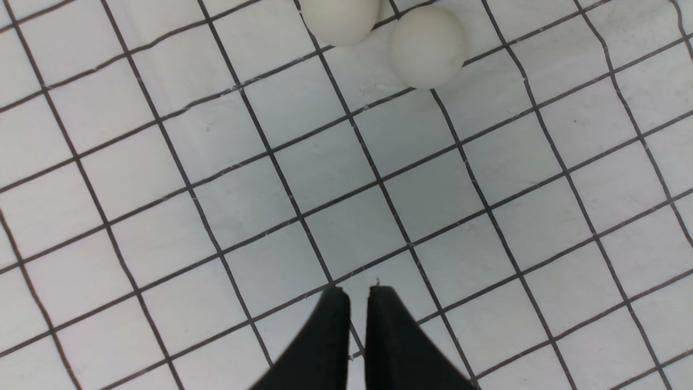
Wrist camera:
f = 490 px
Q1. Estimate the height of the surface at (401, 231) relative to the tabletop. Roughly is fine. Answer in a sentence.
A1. Relative to the tabletop, the height of the surface at (401, 231) is 0 cm.

